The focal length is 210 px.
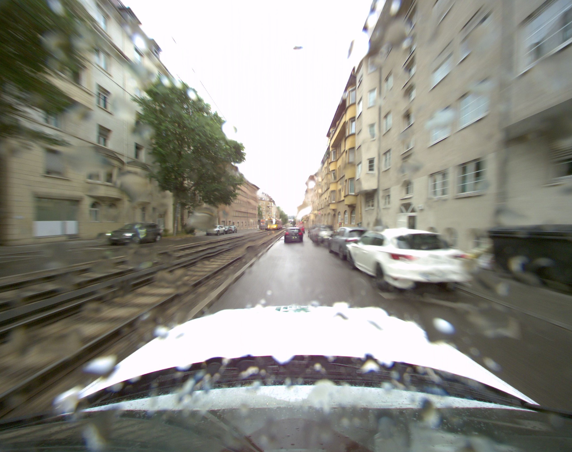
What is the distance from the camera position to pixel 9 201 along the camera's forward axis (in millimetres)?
12370

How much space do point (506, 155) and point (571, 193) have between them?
217cm

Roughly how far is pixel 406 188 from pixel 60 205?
2527 cm

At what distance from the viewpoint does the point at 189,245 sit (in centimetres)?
1578

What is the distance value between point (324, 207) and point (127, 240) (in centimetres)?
3599

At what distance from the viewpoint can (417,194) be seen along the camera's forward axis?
11.5 meters

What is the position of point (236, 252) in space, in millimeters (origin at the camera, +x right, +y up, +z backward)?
(-3241, -1672, -12918)

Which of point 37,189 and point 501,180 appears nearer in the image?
point 501,180

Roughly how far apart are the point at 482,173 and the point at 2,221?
78.7 feet

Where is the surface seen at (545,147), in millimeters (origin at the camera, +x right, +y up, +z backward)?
(6769, 2031, -5669)

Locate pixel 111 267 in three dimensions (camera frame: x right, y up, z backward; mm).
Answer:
(-6783, -1604, -8119)

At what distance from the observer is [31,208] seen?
13.3 metres

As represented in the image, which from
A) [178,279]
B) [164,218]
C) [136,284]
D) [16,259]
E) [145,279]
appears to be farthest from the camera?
[164,218]

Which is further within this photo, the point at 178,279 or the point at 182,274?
the point at 182,274

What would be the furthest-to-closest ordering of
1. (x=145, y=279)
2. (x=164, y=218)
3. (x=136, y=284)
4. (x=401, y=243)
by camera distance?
(x=164, y=218)
(x=145, y=279)
(x=136, y=284)
(x=401, y=243)

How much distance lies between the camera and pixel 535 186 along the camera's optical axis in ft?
19.4

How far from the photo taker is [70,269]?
7.36 meters

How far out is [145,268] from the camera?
7.83m

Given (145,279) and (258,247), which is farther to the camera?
(258,247)

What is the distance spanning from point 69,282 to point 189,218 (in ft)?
99.8

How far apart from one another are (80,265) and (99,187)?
13.6 meters

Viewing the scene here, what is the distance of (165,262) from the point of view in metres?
9.02

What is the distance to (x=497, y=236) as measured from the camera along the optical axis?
5788 mm
